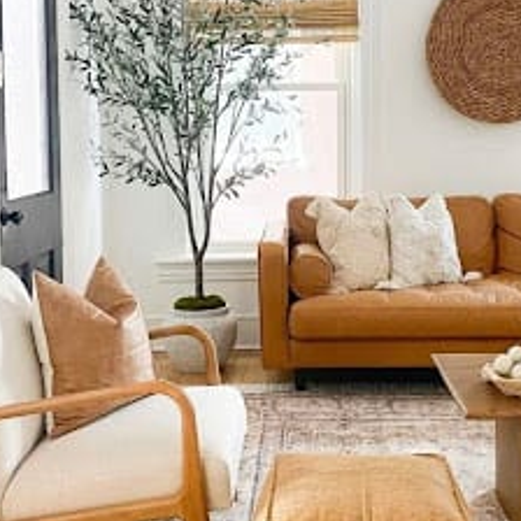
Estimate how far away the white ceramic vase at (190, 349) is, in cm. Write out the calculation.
Opposite edges: (165, 341), (235, 341)
Real span ~ 28.9 cm
Span in the image = 235 - 165 = 70 px
Focal length ~ 1010 px
Depth = focal length * real span / span in the image = 1010 * 28.9 / 70 = 417.0 cm
